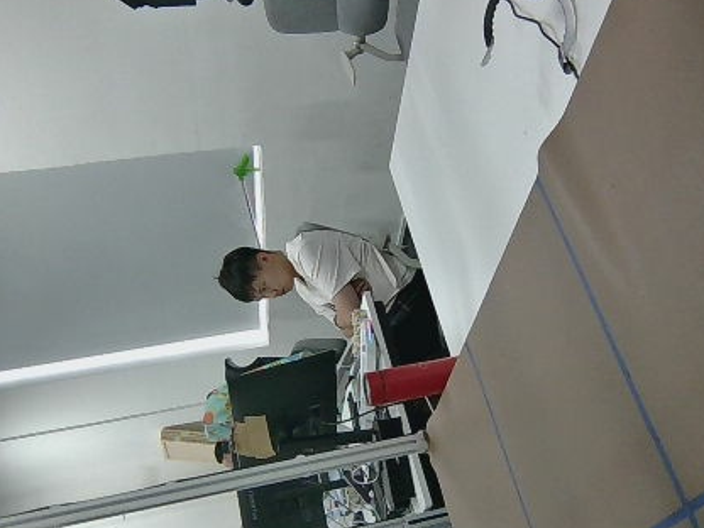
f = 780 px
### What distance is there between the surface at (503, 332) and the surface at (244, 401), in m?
1.348 m

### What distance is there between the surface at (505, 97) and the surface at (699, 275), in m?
0.634 m

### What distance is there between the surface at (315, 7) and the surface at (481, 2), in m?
1.585 m

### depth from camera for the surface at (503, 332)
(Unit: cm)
106.3 cm

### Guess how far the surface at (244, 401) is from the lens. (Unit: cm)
227.0 cm

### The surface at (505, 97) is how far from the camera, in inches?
47.2 in

